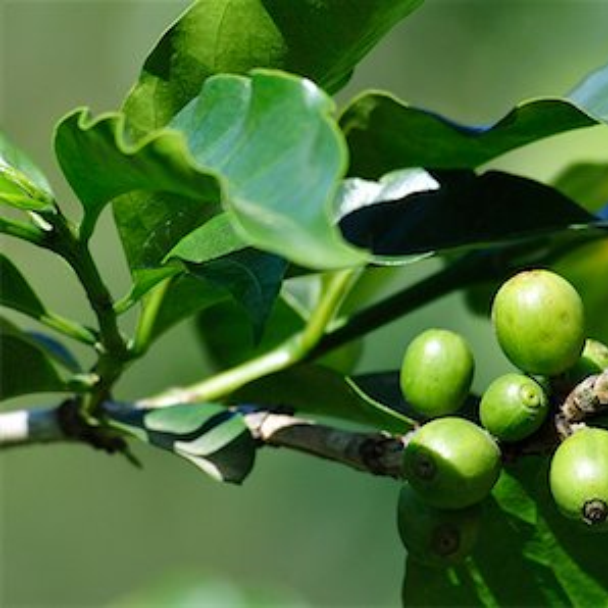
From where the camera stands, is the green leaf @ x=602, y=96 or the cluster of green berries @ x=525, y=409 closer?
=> The cluster of green berries is nearer the lens.
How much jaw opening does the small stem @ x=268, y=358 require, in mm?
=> Around 3 mm, I'd say.
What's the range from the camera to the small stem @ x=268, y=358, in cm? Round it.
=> It's 39 cm away.
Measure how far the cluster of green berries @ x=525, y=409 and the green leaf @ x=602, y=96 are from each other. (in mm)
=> Best guess: 74 mm.
